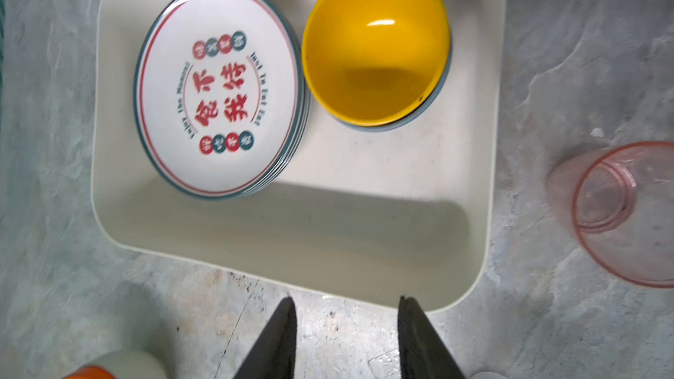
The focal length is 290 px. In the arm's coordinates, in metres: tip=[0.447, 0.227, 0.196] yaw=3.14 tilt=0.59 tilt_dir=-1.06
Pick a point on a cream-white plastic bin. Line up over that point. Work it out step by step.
Cream-white plastic bin: pixel (366, 224)
Spot straight below the gripper: (404, 213)
Offset right in the picture: about -0.036 m
Offset up in the picture: about -0.012 m
Picture right, in the arm's axes = (cos(yaw), sin(yaw)) = (cos(3.14), sin(3.14)) = (-1.000, 0.002)
Picture up, in the arm's axes = (-sin(yaw), cos(yaw)) = (-0.002, -1.000)
Move = offset right * picture right + offset up * picture up = -0.036 * (-1.000, 0.002) + (-0.012) * (-0.002, -1.000) = (0.036, 0.012) m
New position = tip + move = (0.447, 0.227) + (0.036, 0.012) = (0.483, 0.239) m
Length of the move = sqrt(0.036^2 + 0.012^2) = 0.038 m
Lined up before moving (within 0.02 m)? 0.038 >= 0.02, so no
